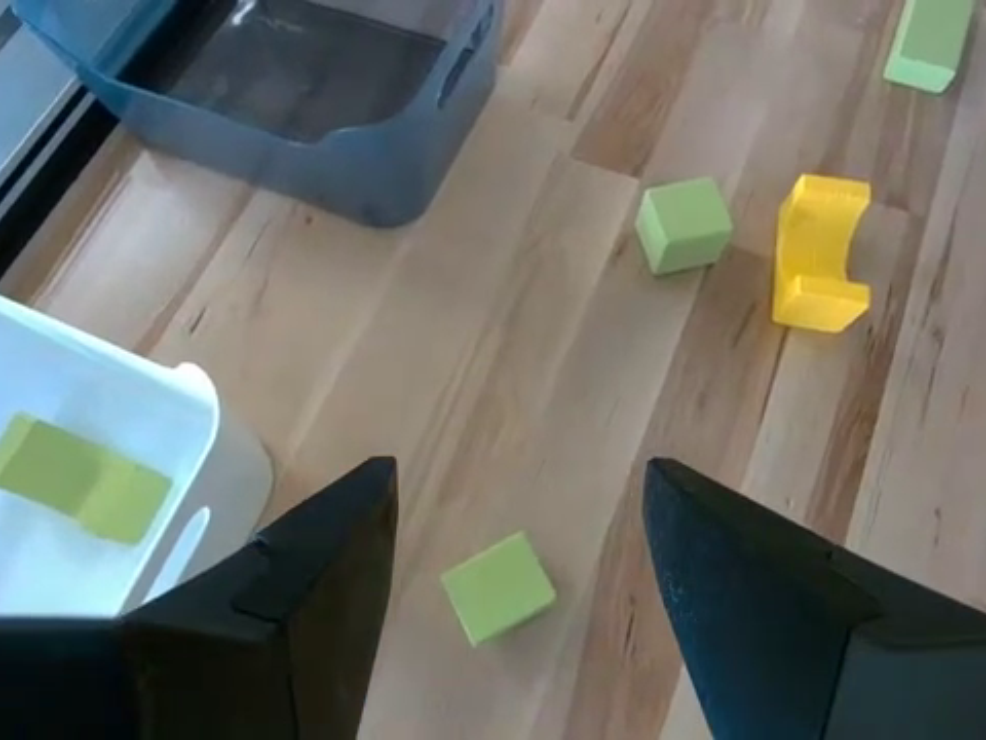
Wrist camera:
Q1. Set the gripper width for the green cube near (498,588): how wide is it?
A1. 37 mm

Q2. Find the depth of the green cube near (498,588).
A2. 252 mm

Q3. What is the distance between the camera and the green block near (72,473)?
A3. 273 mm

